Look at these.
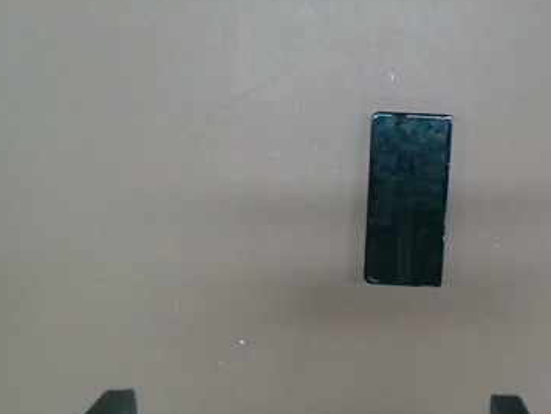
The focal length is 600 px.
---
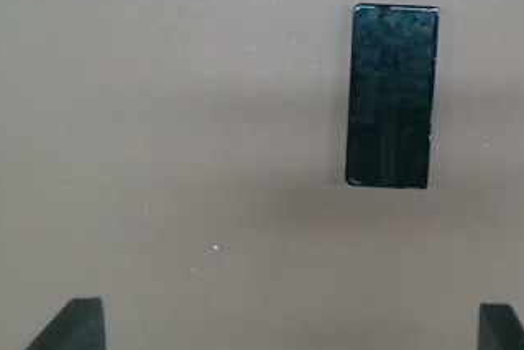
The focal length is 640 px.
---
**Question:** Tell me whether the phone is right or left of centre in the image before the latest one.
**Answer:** Right.

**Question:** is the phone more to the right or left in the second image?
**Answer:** Right.

